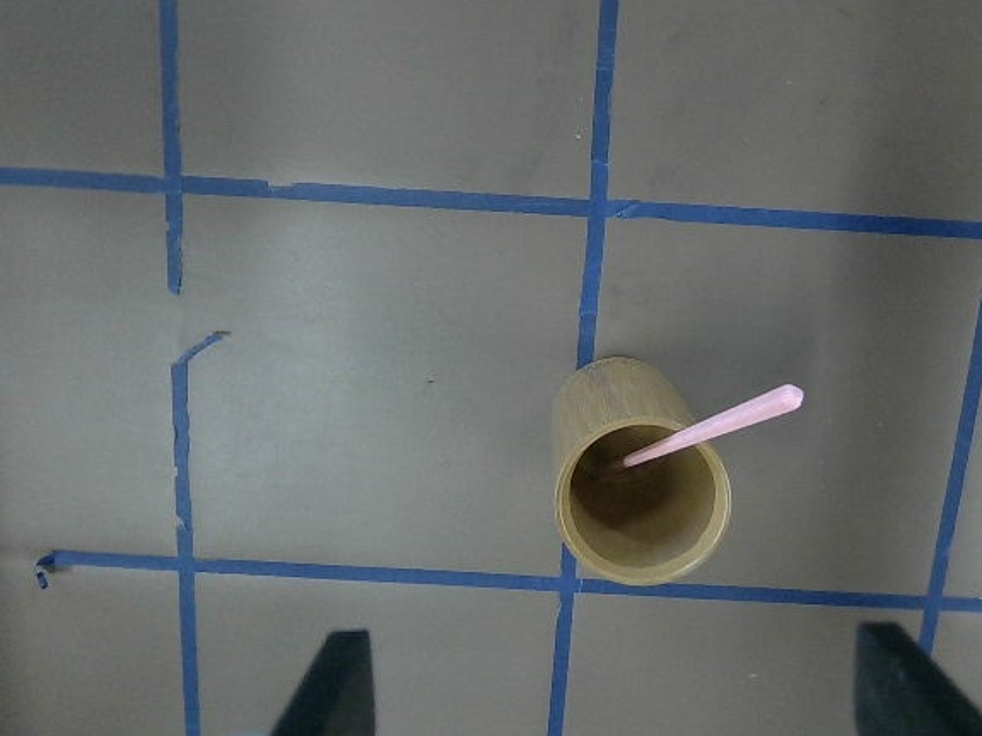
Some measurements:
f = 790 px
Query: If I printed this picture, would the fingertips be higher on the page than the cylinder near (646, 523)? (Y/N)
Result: N
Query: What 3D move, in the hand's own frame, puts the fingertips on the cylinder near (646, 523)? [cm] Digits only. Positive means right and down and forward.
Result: (3.9, 6.0, 26.0)
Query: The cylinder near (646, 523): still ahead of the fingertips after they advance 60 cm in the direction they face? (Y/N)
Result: N
